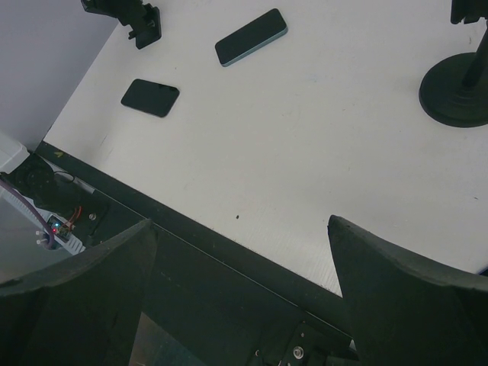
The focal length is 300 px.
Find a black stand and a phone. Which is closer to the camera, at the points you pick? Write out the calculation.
Black stand: pixel (453, 95), depth ≈ 39.6 cm
Phone: pixel (264, 30), depth ≈ 57.4 cm
Compare the depths: 39.6 < 57.4
Closer to the camera: black stand
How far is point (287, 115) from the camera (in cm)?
49.9
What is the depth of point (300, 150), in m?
0.469
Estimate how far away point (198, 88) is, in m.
0.600
